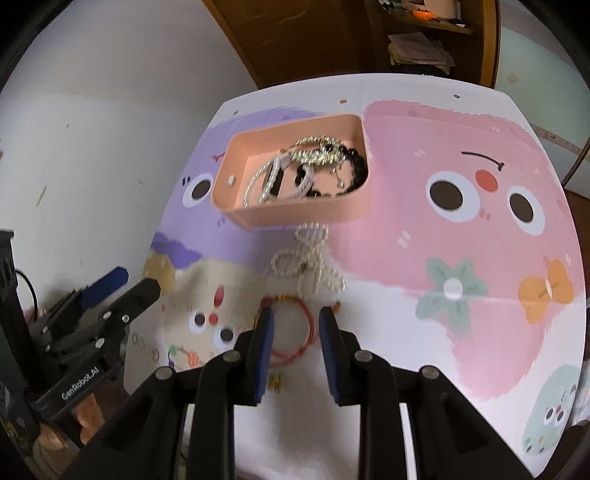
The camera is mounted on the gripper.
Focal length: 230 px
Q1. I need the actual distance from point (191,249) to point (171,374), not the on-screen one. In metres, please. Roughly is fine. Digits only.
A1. 0.25

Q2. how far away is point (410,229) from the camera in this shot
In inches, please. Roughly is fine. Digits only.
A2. 8

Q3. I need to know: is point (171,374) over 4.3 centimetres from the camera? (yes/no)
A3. Yes

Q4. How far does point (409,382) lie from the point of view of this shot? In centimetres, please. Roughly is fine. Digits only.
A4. 7

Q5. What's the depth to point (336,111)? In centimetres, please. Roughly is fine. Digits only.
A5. 30

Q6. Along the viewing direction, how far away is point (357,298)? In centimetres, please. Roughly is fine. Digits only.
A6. 20

